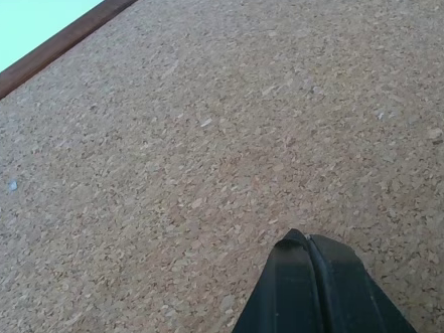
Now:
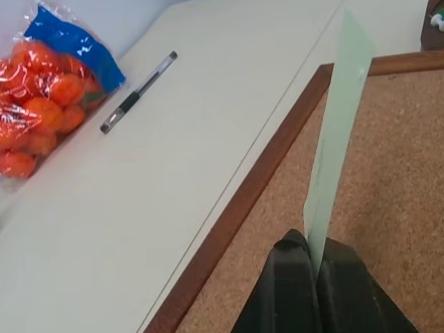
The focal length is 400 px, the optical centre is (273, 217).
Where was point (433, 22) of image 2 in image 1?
out of view
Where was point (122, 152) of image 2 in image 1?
out of view
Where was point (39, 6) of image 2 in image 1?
out of view
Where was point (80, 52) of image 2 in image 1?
out of view
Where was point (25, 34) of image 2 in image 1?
out of view
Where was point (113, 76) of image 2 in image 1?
out of view
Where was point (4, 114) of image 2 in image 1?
out of view
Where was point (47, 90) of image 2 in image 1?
out of view
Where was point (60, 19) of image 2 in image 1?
out of view
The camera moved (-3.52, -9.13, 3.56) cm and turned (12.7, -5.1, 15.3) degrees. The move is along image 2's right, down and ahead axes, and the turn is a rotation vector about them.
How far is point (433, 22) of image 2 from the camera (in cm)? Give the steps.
In image 1: out of view, so can't triangulate
Depth ≈ 26.2 cm
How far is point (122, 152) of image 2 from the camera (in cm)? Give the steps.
In image 1: out of view, so can't triangulate
Depth ≈ 39.0 cm
